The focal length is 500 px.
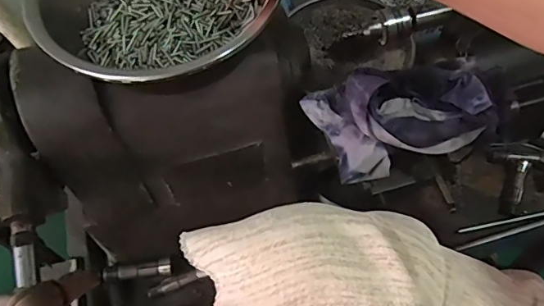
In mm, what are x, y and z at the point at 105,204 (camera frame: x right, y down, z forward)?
(-160, 50, 499)

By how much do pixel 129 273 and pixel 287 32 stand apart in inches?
13.38

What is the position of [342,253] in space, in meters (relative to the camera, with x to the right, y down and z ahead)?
(0.045, 0.064, 0.309)

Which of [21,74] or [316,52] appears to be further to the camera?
[316,52]

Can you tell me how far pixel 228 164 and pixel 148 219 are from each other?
11.0cm

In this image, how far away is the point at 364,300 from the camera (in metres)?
0.30

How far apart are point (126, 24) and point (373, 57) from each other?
0.26 meters

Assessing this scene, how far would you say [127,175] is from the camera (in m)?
0.48

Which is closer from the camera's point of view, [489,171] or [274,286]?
[274,286]

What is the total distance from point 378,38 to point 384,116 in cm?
11.3

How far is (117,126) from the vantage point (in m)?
0.43

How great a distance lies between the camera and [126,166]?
46.6 centimetres

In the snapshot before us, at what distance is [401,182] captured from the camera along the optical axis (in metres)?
0.45

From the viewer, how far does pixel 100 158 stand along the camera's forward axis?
44.5 centimetres

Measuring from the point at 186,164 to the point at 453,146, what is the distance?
0.823 feet

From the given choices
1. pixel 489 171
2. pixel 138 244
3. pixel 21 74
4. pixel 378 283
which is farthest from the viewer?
pixel 489 171

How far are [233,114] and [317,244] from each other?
18.0 cm

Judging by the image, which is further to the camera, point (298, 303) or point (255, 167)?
point (255, 167)

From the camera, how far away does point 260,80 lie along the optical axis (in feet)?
1.42

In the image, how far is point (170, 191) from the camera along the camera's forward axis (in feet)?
1.68

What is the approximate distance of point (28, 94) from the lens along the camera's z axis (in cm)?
40.7

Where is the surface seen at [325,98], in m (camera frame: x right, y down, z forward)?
(0.049, -0.049, 0.448)

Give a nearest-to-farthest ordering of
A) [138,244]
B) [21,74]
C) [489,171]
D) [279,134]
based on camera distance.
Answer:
[21,74] < [279,134] < [138,244] < [489,171]
